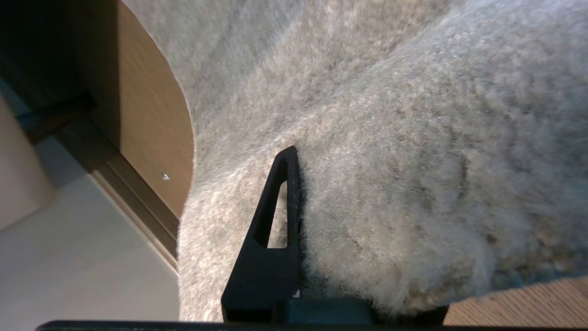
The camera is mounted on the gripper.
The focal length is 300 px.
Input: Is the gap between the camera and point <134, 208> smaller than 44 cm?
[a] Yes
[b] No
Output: b
